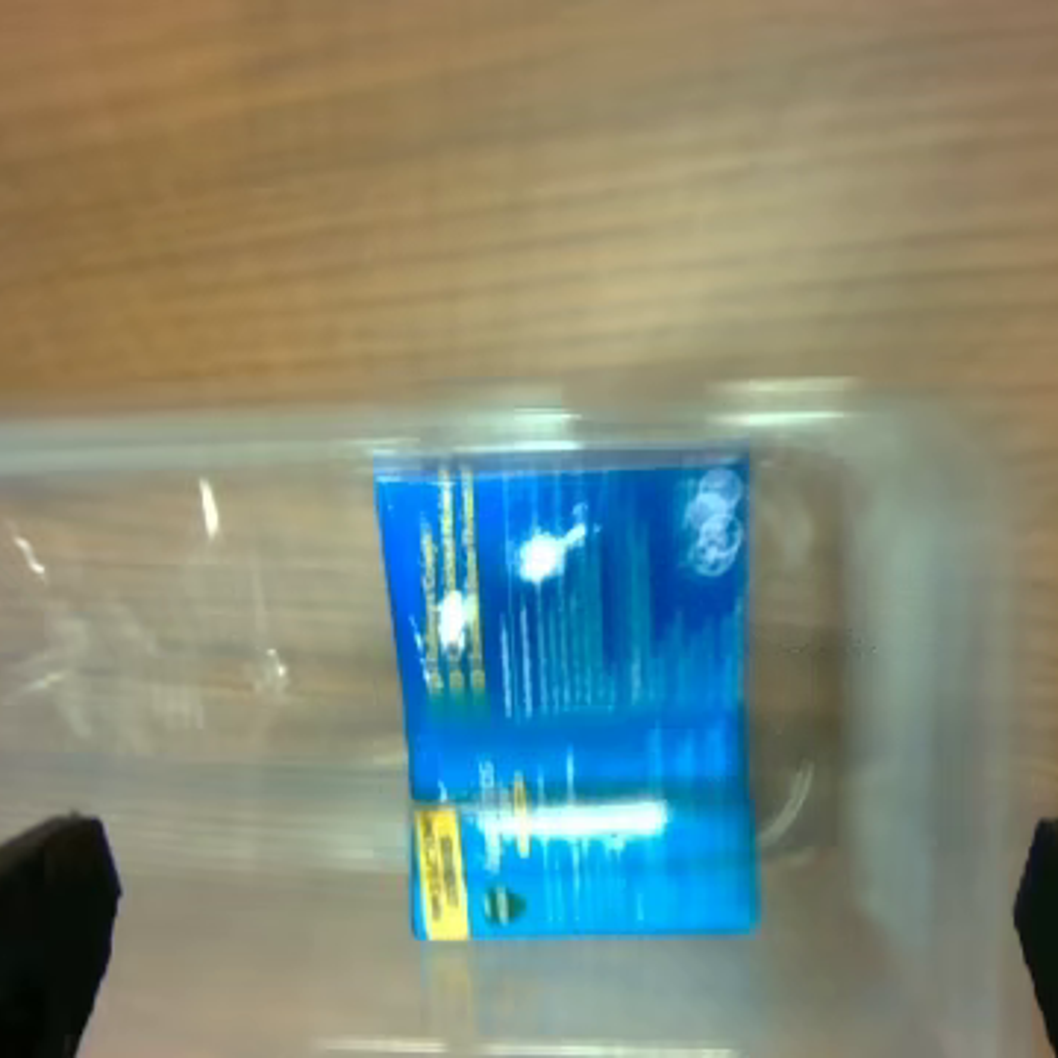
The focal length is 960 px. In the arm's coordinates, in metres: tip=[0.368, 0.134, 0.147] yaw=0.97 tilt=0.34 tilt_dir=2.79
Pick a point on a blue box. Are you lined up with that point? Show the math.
Blue box: pixel (565, 559)
Where the gripper would land: (599, 633)
Gap right in the image ≈ -0.008 m
Gap up in the image ≈ 0.017 m
Image right, in the arm's axes = (cos(yaw), sin(yaw)) = (cos(0.97), sin(0.97)) = (0.565, 0.825)
Image up, in the arm's axes = (-sin(yaw), cos(yaw)) = (-0.825, 0.565)
Move = gap right × image right + gap up × image up = -0.008 × (0.565, 0.825) + 0.017 × (-0.825, 0.565) = (-0.019, 0.003) m
Goal = tip + move = (0.368, 0.134) + (-0.019, 0.003) = (0.349, 0.137) m
Length of the move = √((-0.019)² + 0.003²) = 0.019 m
Lined up (within 0.02 m)? 0.019 < 0.02, so yes
